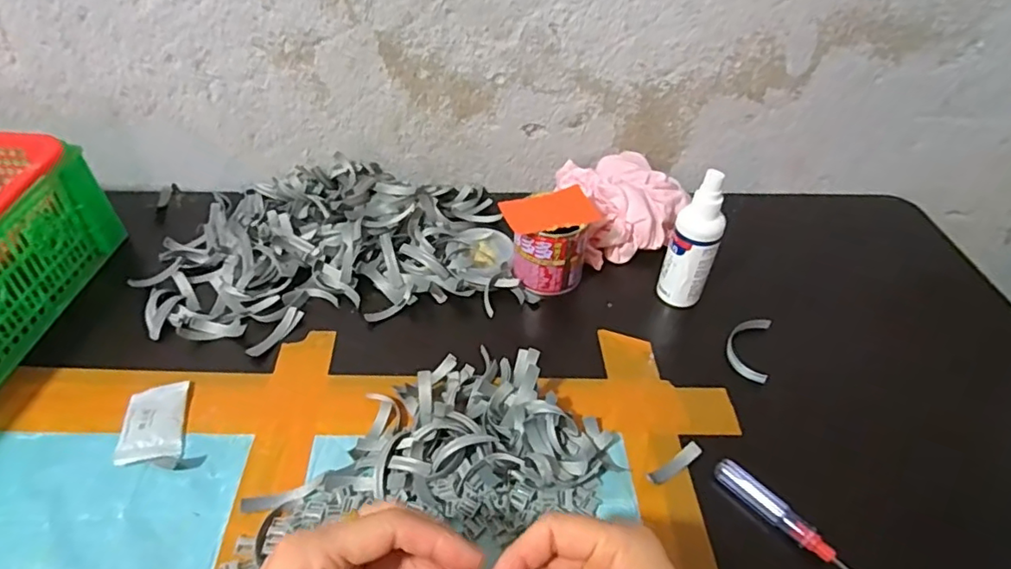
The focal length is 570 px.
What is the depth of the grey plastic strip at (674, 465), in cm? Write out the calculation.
Edge pixels: (652, 483), (699, 446)
Actual span ≈ 4.2 cm
Span in pixels = √((699 - 652)² + (483 - 446)²) = 60 px
Depth = focal length × actual span / span in pixels = 570 × 4.2 / 60 = 39.9 cm
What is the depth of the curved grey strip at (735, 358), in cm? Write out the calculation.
Edge pixels: (757, 318), (757, 384)
Actual span ≈ 5.5 cm
Span in pixels = 384 - 318 = 66 px
Depth = focal length × actual span / span in pixels = 570 × 5.5 / 66 = 47.5 cm
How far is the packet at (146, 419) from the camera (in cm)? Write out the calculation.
Edge pixels: (170, 383), (170, 468)
Actual span ≈ 6.1 cm
Span in pixels = 468 - 383 = 85 px
Depth = focal length × actual span / span in pixels = 570 × 6.1 / 85 = 40.9 cm
